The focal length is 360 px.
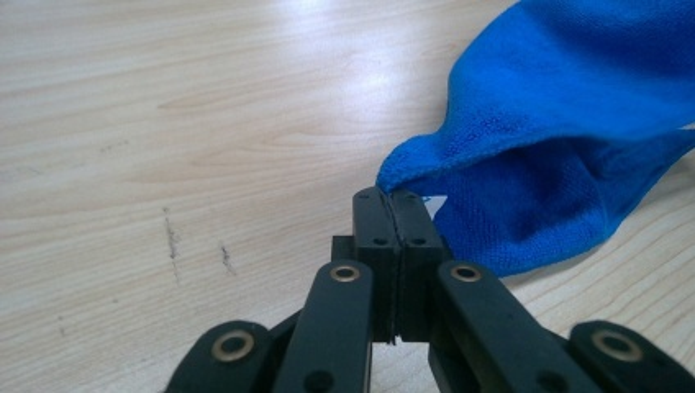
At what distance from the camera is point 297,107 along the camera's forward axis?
0.745ft

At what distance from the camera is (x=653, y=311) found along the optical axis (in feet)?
0.520

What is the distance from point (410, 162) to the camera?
0.400 feet

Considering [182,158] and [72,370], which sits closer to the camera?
[72,370]

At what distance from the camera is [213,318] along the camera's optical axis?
5.57 inches

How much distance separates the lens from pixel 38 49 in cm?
24.3

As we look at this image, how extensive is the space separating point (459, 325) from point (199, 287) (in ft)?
0.397

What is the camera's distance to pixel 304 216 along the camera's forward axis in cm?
17.5

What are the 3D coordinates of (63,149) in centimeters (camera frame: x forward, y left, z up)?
(18.9, 15.3, 2.5)

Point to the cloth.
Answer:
(566, 140)

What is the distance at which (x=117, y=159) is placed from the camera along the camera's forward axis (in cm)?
18.8

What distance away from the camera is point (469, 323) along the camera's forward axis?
58 mm

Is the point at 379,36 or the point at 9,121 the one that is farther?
the point at 379,36

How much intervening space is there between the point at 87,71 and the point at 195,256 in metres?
0.169

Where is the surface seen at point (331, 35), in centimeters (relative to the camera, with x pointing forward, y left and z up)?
(28.7, 1.3, 13.1)

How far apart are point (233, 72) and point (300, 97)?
0.175 feet

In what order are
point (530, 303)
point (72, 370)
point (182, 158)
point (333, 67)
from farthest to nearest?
1. point (333, 67)
2. point (182, 158)
3. point (530, 303)
4. point (72, 370)

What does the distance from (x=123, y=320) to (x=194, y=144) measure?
9.9 centimetres
